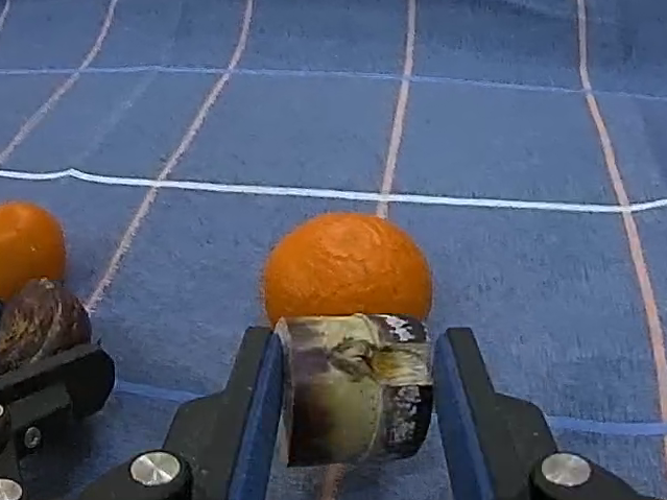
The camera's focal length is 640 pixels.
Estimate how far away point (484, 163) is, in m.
0.25
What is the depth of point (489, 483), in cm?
7.6
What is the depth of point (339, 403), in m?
0.12
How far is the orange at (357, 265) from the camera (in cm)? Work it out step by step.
Physical span ≈ 4.3 cm
Edge pixels: (264, 269), (427, 263)
Apparent span = √((427 − 264)² + (269 − 263)²) = 163 px
Depth = focal length × physical span ÷ apparent span = 640 × 4.3 ÷ 163 = 16.9 cm
